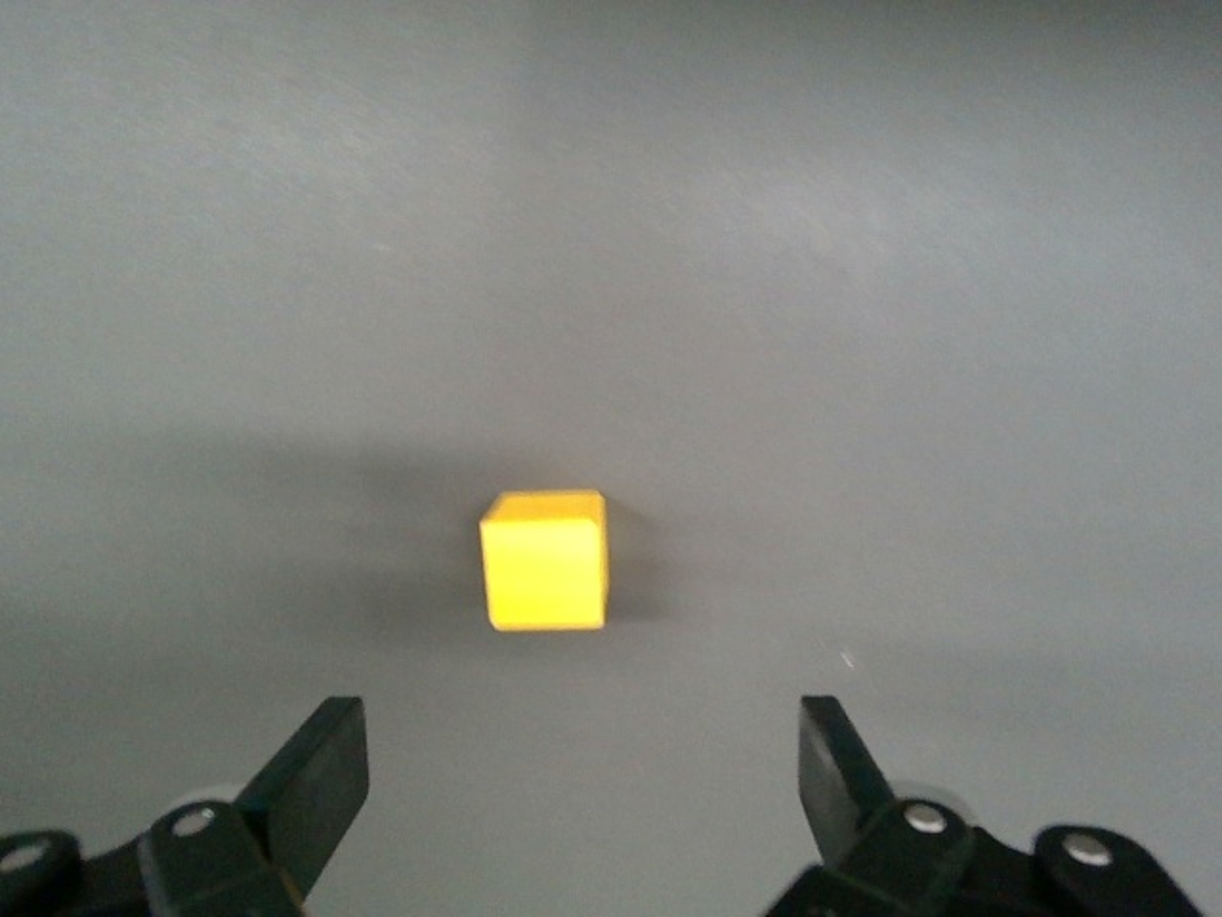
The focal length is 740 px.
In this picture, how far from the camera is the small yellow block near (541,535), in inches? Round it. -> It's roughly 13 in from the lens.
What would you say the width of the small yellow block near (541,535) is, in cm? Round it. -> Around 5 cm, I'd say.
